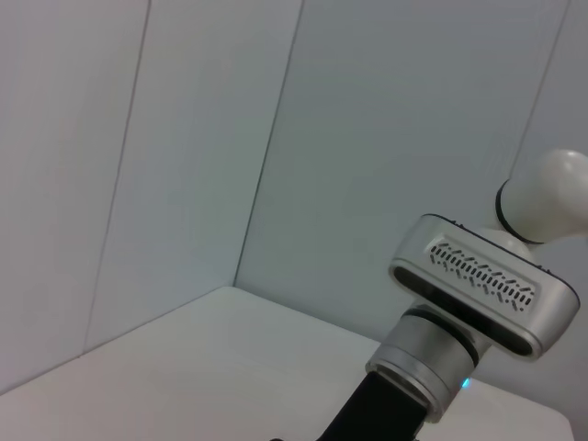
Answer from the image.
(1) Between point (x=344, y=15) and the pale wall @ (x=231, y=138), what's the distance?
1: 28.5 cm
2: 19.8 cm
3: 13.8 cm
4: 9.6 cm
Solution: 1
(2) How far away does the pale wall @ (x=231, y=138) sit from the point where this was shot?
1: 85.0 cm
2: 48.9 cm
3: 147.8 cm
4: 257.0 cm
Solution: 1
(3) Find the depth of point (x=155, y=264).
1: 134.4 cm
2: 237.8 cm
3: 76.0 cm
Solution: 3
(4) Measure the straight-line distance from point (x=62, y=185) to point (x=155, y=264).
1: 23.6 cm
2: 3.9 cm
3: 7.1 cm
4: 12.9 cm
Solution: 1
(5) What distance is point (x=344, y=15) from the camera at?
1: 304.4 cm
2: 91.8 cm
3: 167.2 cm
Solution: 2
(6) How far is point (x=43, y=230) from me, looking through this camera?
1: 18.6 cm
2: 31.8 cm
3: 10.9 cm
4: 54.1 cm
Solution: 4
